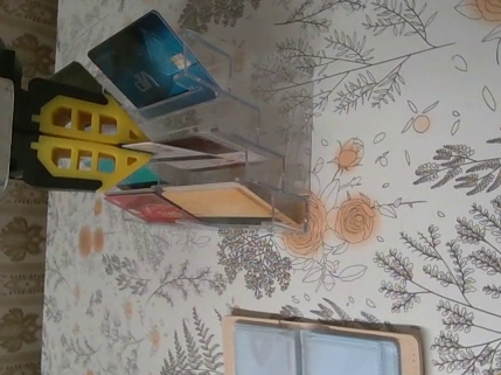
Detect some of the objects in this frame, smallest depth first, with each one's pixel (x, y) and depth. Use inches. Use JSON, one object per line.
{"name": "blue card", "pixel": [144, 58], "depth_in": 10.2}
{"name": "clear plastic card holder", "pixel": [280, 78], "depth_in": 12.4}
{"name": "red card", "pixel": [151, 208], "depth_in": 14.6}

